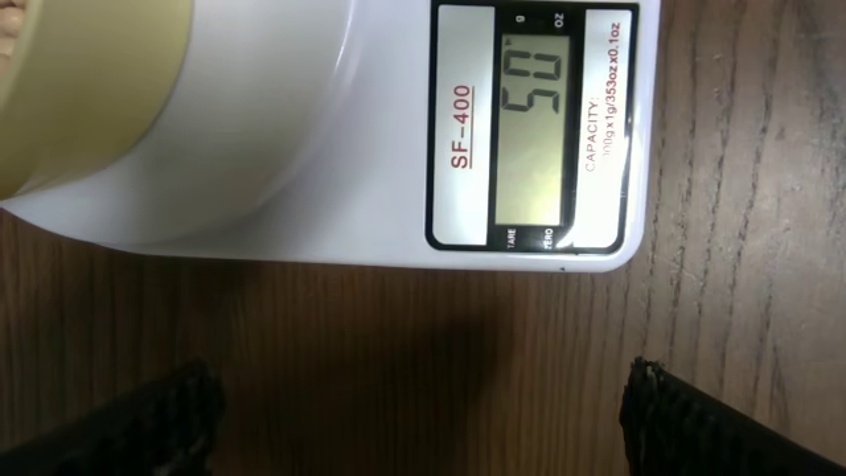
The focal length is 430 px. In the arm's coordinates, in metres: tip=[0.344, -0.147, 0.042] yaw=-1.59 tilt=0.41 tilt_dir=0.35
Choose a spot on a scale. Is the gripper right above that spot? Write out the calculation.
Scale: pixel (463, 230)
Spot straight below the gripper: (446, 326)
Offset right in the picture ≈ 0.006 m
Offset up in the picture ≈ 0.034 m
Picture right, in the arm's axes = (cos(yaw), sin(yaw)) = (cos(-1.59), sin(-1.59)) = (-0.019, -1.000)
Picture up, in the arm's axes = (-sin(yaw), cos(yaw)) = (1.000, -0.019)
Move = offset right × picture right + offset up × picture up = 0.006 × (-0.019, -1.000) + 0.034 × (1.000, -0.019) = (0.034, -0.007) m
Goal = tip + move = (0.344, -0.147) + (0.034, -0.007) = (0.378, -0.154) m
Distance to move = √(0.034² + (-0.007)²) = 0.035 m
Lined up (within 0.02 m)? 0.035 ≥ 0.02, so no
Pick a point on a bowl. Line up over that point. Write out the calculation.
Bowl: pixel (91, 91)
Spot straight below the gripper: (446, 326)
Offset right in the picture ≈ -0.060 m
Offset up in the picture ≈ 0.062 m
Picture right, in the arm's axes = (cos(yaw), sin(yaw)) = (cos(-1.59), sin(-1.59)) = (-0.019, -1.000)
Picture up, in the arm's axes = (-sin(yaw), cos(yaw)) = (1.000, -0.019)
Move = offset right × picture right + offset up × picture up = -0.060 × (-0.019, -1.000) + 0.062 × (1.000, -0.019) = (0.063, 0.059) m
Goal = tip + move = (0.344, -0.147) + (0.063, 0.059) = (0.407, -0.088) m
Distance to move = √(0.063² + 0.059²) = 0.086 m
Lined up before moving (within 0.02 m)? 0.086 ≥ 0.02, so no
